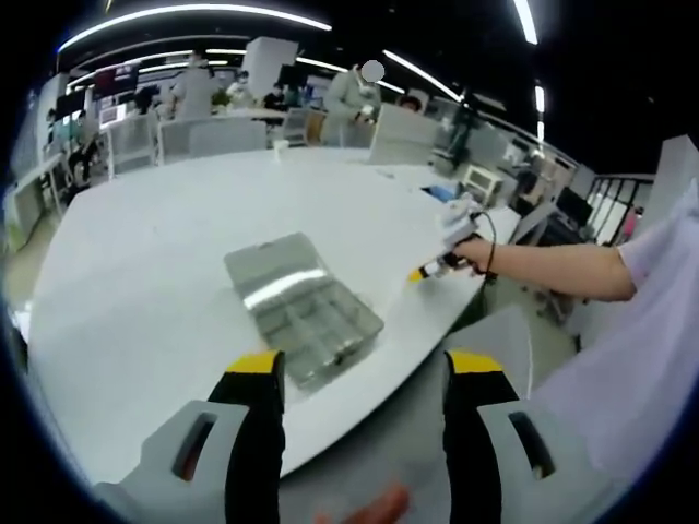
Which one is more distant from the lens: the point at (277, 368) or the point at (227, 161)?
the point at (227, 161)
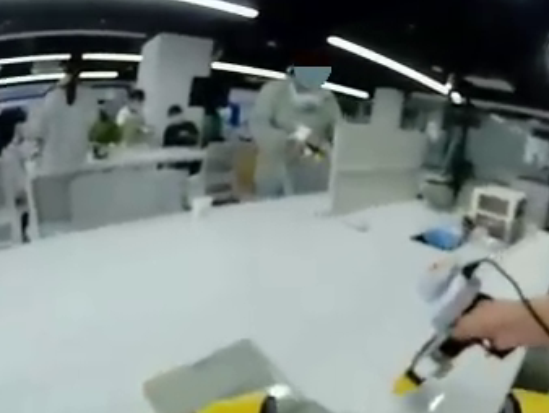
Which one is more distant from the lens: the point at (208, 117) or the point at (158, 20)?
the point at (158, 20)
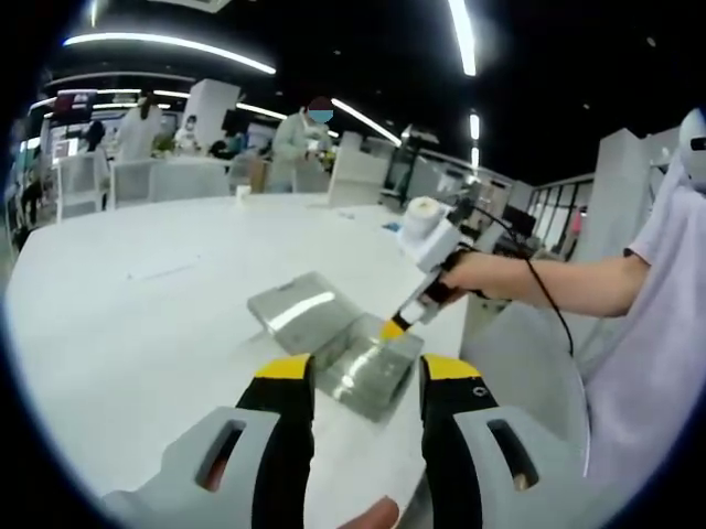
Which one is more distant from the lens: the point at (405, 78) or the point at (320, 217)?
the point at (405, 78)
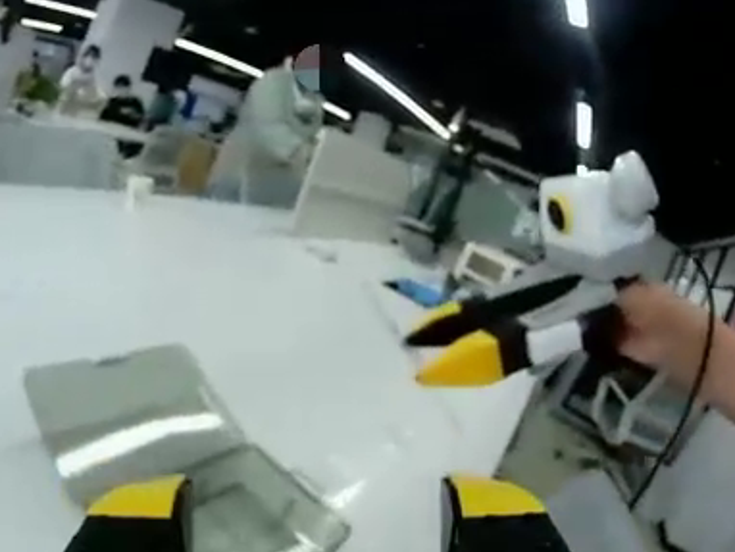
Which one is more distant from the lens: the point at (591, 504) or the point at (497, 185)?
the point at (497, 185)
